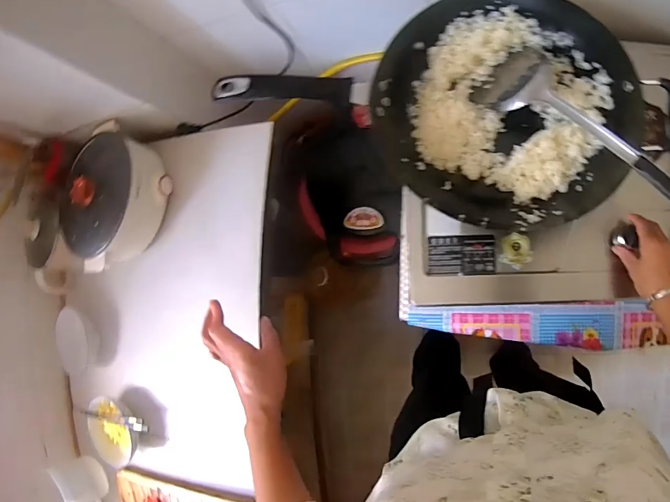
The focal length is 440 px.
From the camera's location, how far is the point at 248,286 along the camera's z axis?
73.4 cm

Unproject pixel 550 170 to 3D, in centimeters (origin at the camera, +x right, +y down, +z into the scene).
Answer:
(25.7, -10.2, 47.5)

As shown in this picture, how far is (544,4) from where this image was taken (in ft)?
1.464

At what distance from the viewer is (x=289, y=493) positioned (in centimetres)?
40.9

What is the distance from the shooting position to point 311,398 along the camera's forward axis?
1240 millimetres

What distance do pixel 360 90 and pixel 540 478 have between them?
0.453 metres

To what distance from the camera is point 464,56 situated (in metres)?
0.516

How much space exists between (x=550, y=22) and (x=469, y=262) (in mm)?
358

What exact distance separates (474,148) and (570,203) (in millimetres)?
141

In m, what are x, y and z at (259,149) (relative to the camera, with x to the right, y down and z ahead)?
(-0.142, -0.179, 0.765)

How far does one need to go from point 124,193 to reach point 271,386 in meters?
0.461

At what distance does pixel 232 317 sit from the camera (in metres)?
0.735

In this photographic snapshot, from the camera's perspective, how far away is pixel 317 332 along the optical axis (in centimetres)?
130.3

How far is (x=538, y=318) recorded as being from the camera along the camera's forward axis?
65.4 centimetres

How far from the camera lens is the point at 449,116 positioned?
0.524 metres

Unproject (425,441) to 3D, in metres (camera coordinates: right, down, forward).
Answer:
(0.091, 0.210, 0.441)

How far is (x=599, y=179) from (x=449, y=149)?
192mm
